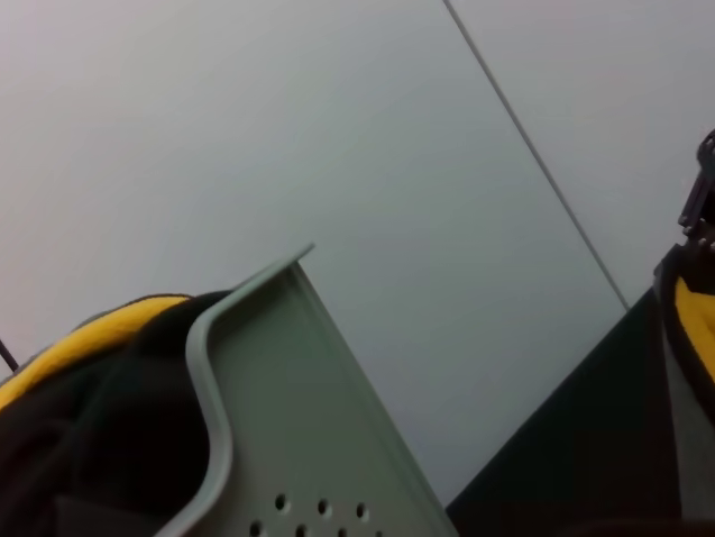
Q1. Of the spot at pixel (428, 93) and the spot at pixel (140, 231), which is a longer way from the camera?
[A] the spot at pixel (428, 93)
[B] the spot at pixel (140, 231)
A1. A

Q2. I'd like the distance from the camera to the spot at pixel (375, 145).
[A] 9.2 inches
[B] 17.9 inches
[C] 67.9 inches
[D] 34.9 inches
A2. B

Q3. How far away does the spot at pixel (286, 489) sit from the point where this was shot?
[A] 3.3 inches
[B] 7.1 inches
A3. B

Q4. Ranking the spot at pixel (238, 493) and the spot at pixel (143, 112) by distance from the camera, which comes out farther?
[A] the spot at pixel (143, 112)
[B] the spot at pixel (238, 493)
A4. A

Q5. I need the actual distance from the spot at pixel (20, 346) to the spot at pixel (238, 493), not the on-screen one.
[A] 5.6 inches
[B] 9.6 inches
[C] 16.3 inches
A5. B

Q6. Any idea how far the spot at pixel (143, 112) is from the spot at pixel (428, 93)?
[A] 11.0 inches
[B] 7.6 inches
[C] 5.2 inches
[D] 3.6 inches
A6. B

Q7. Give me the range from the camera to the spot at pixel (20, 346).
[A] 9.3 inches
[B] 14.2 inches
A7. B

